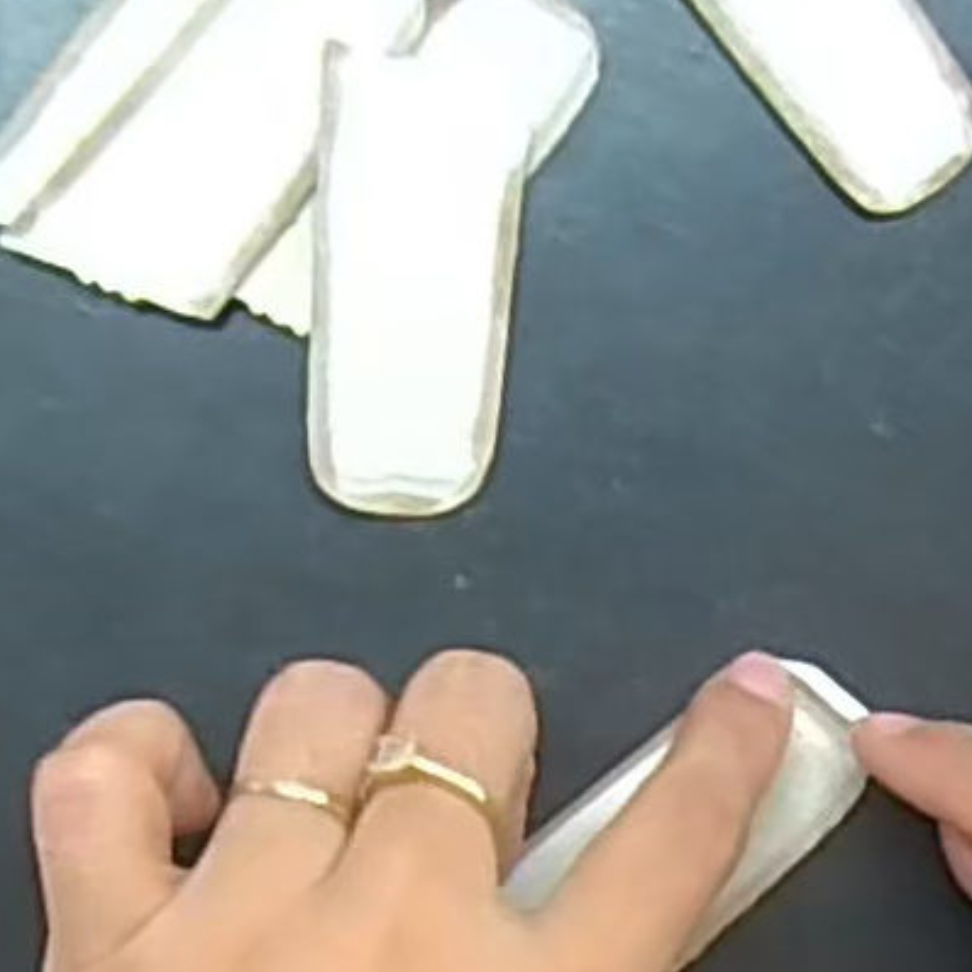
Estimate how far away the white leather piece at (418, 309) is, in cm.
28.3
